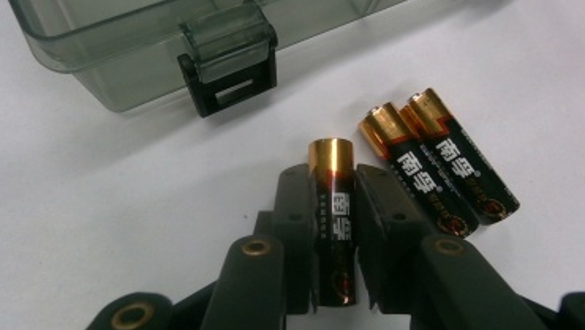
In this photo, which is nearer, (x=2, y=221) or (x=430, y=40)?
(x=2, y=221)

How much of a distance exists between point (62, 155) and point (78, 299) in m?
0.04

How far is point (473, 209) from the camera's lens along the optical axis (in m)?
0.11

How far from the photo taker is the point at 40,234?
98 millimetres

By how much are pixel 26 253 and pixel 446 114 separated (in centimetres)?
13.5

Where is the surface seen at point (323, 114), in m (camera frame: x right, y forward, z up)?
(0.011, 0.121, 0.018)

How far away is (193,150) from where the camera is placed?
111 mm

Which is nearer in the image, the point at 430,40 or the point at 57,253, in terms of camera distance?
the point at 57,253

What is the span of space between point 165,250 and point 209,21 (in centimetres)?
6.6

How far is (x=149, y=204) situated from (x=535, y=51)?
0.16 meters

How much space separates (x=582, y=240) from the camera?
0.12m

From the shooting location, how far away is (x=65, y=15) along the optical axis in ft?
0.38

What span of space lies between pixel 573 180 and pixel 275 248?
130 mm

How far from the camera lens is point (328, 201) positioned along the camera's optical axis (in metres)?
0.09

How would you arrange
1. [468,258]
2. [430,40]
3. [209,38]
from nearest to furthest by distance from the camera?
[468,258], [209,38], [430,40]

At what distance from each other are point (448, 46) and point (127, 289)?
5.65 inches

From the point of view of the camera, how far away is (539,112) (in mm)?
136

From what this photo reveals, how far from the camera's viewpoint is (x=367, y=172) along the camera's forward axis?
0.296 feet

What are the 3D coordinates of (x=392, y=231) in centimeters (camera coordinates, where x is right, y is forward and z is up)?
(2.0, 6.9, -1.4)

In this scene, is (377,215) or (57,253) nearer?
(377,215)

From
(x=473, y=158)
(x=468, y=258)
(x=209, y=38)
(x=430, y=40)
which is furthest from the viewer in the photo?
(x=430, y=40)

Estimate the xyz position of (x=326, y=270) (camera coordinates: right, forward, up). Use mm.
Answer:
(9, 87, -27)

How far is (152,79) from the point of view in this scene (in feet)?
0.32
